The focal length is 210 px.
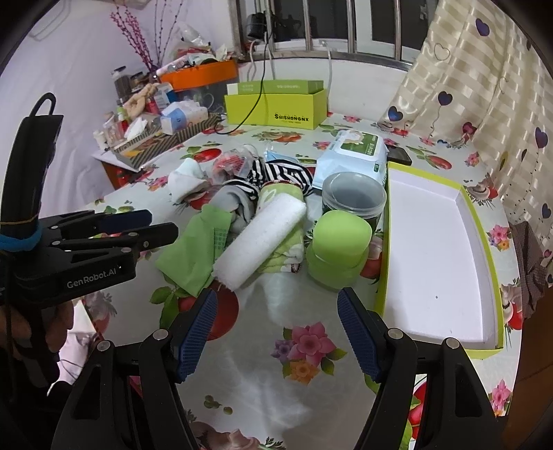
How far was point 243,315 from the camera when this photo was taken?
18.8 cm

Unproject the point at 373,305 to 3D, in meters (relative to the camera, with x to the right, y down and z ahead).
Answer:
(0.094, 0.068, 0.183)

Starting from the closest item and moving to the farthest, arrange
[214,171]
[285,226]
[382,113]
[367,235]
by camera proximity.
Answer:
1. [367,235]
2. [285,226]
3. [214,171]
4. [382,113]

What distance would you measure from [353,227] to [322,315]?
0.083 m

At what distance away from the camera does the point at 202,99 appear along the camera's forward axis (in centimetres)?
61.9

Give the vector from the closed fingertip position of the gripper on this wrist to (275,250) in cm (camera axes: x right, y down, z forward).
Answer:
(-0.1, -2.3, 7.0)

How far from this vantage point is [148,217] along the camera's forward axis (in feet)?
0.626

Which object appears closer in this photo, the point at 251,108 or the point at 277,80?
the point at 277,80

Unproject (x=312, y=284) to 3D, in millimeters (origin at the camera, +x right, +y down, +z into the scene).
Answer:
(36, 48, 206)

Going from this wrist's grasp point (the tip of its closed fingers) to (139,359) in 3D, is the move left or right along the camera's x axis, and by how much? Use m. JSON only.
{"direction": "left", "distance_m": 0.051}

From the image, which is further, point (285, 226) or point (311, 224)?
point (311, 224)

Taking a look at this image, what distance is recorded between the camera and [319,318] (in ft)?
0.592

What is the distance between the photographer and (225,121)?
605 mm

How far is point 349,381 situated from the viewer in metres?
0.137

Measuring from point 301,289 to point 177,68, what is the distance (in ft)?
2.686

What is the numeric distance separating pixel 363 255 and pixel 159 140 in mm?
673

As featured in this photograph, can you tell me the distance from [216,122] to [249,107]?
133 mm

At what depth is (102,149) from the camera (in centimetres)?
69.4

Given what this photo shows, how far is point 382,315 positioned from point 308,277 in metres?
0.087

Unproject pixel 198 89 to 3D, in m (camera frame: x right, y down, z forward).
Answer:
(-0.273, -0.514, 0.588)

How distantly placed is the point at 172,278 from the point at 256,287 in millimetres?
97

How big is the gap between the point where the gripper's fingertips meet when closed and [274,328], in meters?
0.067

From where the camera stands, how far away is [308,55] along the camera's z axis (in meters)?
0.493

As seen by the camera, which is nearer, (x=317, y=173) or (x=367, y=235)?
(x=367, y=235)

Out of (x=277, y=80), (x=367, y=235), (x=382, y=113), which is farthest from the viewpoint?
(x=382, y=113)

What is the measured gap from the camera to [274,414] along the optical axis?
12.4 cm

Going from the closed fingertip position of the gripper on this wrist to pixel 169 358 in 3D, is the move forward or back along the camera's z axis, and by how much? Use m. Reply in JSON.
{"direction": "back", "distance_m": 0.065}
